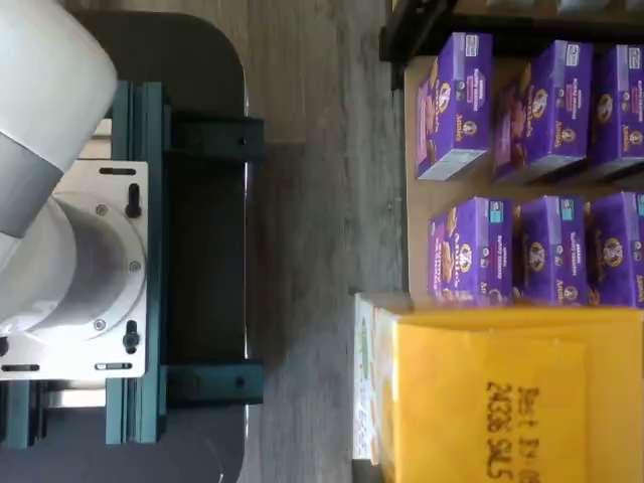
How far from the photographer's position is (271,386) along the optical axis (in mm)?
938

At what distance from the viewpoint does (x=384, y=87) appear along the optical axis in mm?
1001

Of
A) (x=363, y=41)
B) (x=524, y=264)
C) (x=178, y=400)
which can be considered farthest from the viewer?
(x=363, y=41)

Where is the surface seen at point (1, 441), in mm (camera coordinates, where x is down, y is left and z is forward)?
(164, 285, 529)

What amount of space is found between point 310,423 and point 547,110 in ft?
1.845

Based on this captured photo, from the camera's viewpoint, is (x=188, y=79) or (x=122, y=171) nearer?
(x=122, y=171)

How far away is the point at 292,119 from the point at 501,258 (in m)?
0.437

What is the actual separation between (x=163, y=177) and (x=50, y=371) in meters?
0.194

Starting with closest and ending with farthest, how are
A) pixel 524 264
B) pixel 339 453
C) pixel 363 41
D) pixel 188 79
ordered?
pixel 188 79 → pixel 524 264 → pixel 339 453 → pixel 363 41

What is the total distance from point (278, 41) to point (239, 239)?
0.495 meters

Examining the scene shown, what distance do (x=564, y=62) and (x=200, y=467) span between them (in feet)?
2.021

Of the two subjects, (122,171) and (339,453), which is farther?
(339,453)

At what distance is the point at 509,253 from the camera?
2.324ft

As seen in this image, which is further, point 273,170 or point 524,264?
point 273,170

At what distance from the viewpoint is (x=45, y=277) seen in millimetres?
357

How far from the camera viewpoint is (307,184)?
0.972 metres

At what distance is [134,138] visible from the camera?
555 mm

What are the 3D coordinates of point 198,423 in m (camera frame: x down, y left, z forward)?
(0.168, 0.130, 0.599)

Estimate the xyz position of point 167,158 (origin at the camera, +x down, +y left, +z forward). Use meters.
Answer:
(-0.089, 0.154, 0.573)

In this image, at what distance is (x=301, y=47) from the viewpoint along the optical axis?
3.258ft

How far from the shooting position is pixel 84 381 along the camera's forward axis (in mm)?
580

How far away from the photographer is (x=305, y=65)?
99.0 cm

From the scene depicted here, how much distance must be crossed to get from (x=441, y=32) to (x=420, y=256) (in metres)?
0.324
